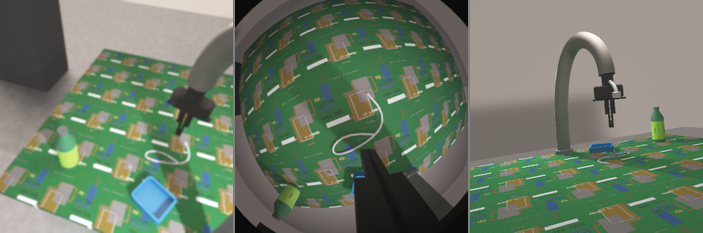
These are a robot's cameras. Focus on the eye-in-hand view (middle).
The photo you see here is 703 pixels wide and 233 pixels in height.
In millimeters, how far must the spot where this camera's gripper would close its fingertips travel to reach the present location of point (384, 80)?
205

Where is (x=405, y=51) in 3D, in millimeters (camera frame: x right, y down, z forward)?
(193, -232, 227)

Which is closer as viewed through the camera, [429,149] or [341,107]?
[341,107]

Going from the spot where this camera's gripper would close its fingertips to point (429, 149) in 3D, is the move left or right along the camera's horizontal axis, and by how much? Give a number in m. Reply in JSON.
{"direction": "right", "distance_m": 0.296}

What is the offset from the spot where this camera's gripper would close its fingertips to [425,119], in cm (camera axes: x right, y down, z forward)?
(23.7, -3.7, 13.1)

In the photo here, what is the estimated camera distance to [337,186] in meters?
0.251

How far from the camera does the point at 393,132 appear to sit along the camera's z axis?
0.800 feet

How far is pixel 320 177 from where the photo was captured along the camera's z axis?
0.807 ft

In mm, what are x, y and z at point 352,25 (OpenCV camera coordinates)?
(5, -333, 212)

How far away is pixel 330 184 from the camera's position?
0.250 metres

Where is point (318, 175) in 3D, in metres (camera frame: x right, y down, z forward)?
(-0.110, 0.198, 0.245)

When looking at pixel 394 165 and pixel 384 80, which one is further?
pixel 394 165

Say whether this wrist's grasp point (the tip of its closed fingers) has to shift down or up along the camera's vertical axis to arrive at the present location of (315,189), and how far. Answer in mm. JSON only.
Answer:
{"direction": "down", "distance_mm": 232}

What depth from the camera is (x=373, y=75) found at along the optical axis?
0.755 feet

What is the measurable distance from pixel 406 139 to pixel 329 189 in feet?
1.050

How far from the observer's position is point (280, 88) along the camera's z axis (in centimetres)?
22.0

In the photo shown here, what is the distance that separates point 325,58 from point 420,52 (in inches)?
14.49

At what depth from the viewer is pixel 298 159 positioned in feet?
0.783

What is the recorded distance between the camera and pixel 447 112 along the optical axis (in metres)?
0.252

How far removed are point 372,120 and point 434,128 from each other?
281 mm

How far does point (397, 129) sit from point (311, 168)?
0.294 metres

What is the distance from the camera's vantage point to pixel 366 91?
0.233 metres

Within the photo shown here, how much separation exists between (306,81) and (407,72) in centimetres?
31.3

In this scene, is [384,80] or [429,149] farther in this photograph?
[429,149]

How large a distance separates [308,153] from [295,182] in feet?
0.586
